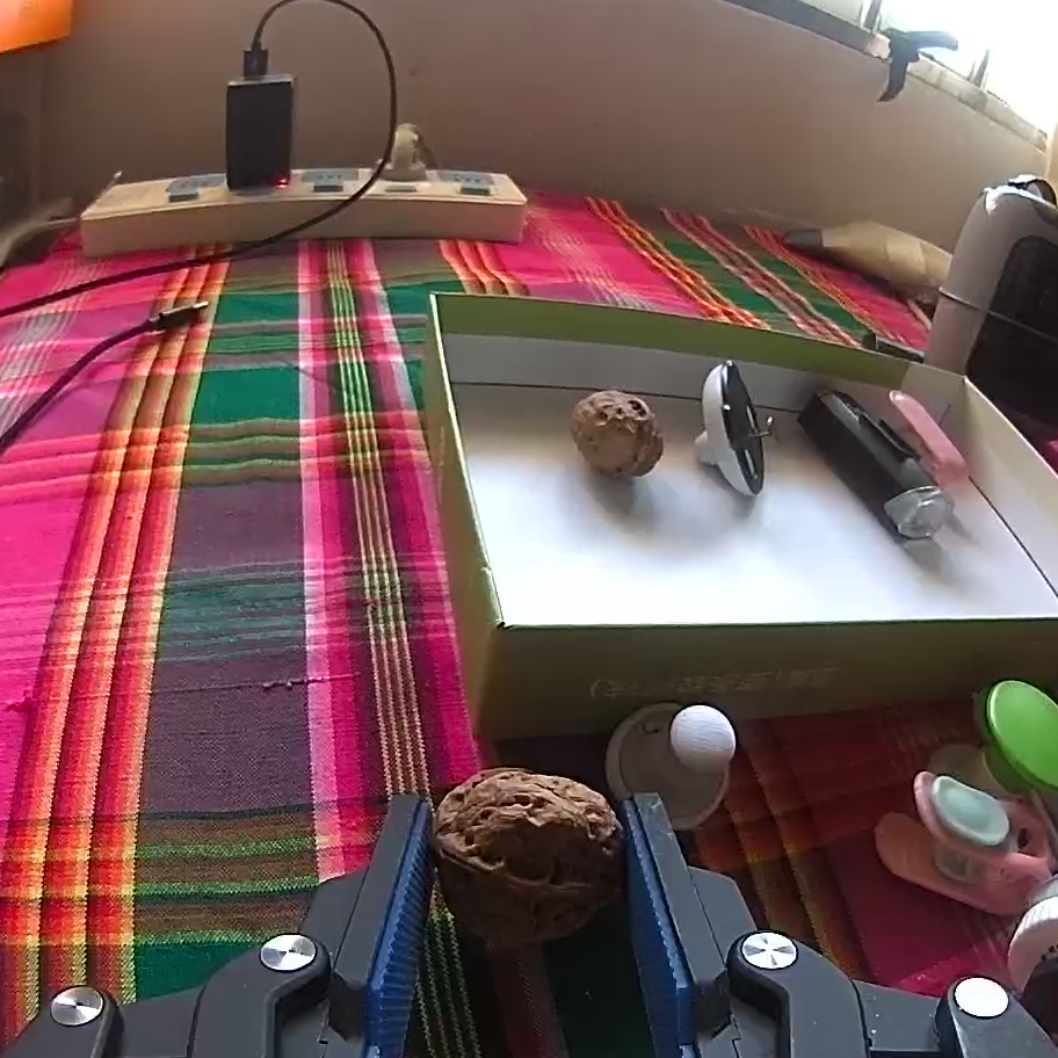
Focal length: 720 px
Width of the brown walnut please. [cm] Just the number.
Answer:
3.0
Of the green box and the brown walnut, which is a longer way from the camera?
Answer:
green box
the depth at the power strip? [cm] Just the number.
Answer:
31.7
